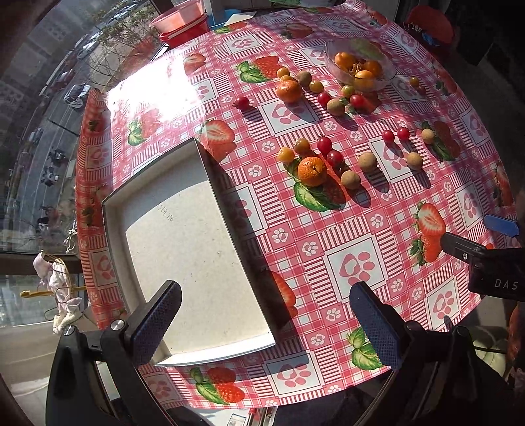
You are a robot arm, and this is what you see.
Q: Could you figure out which of the white square tray and the tangerine is farther away?
A: The white square tray
Q: 0.052 metres of clearance, enough for the tangerine? (yes/no)
A: Yes
Q: How far off is the pink strawberry-print tablecloth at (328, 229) from whoever took this picture in meters? No need to be exact.
A: 0.25 metres
